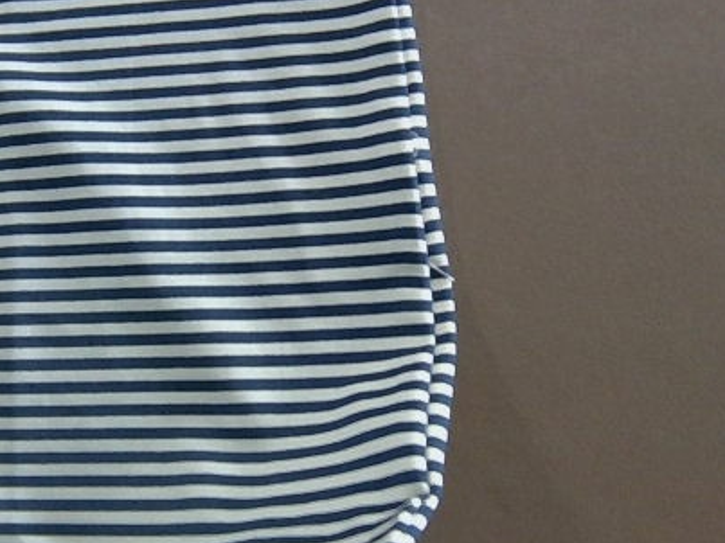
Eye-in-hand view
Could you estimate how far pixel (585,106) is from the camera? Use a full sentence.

Pixel (585,106) sits 0.226 m from the camera.

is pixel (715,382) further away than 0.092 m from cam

Yes

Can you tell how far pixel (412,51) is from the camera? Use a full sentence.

In camera coordinates, pixel (412,51) has a depth of 0.229 m.

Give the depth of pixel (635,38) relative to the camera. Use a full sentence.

The estimated depth of pixel (635,38) from the camera is 0.227 m.

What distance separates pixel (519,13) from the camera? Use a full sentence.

The camera is separated from pixel (519,13) by 0.230 m.

